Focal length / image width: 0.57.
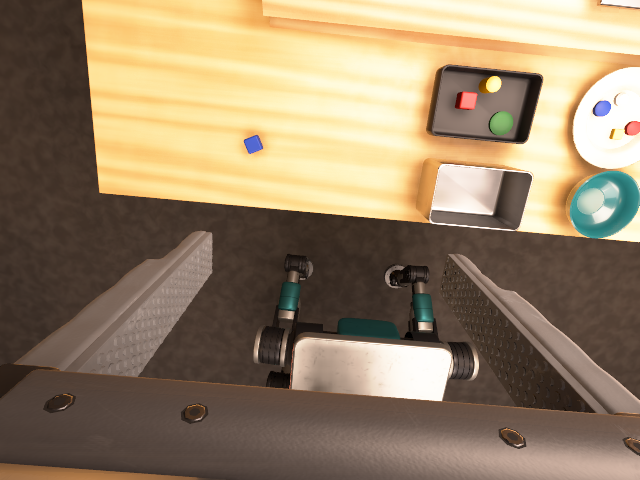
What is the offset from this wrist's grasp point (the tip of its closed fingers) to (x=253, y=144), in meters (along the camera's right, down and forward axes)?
(-0.109, -0.163, 0.377)

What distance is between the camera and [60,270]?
4.834 feet

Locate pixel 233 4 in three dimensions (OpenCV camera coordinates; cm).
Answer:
(-12.6, -34.3, 54.2)

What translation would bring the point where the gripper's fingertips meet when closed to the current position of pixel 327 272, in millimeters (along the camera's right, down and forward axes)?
(25, 116, 1265)

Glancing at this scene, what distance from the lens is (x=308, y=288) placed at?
4.902 feet

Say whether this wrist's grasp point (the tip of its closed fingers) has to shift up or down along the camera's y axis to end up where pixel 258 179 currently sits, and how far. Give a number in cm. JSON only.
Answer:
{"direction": "up", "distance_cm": 11.4}

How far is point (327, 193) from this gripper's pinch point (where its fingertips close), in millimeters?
429

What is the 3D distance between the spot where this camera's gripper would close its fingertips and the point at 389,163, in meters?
0.441

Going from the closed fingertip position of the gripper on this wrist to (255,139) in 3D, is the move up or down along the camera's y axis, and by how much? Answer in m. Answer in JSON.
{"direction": "up", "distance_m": 0.170}

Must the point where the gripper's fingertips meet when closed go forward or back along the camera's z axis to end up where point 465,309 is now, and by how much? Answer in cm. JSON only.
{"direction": "back", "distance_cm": 3.4}

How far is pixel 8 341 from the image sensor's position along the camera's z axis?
1.575 metres

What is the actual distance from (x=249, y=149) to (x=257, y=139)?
20mm

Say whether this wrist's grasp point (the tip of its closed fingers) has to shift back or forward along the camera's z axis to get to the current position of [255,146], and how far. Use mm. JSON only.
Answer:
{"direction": "forward", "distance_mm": 378}

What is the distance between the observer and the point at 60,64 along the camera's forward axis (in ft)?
4.078

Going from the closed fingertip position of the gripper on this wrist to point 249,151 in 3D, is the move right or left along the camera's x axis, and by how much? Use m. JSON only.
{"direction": "left", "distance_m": 0.116}

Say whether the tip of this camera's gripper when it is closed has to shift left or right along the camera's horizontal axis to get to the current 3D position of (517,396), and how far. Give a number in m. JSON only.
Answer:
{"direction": "right", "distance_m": 0.063}

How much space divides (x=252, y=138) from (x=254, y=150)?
18mm

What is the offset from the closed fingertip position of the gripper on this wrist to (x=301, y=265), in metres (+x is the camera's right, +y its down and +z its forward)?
(-0.064, 0.070, 0.992)

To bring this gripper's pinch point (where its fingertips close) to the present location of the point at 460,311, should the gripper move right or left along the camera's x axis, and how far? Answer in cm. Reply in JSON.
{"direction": "right", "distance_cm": 6.3}

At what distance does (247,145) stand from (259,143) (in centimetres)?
1.9
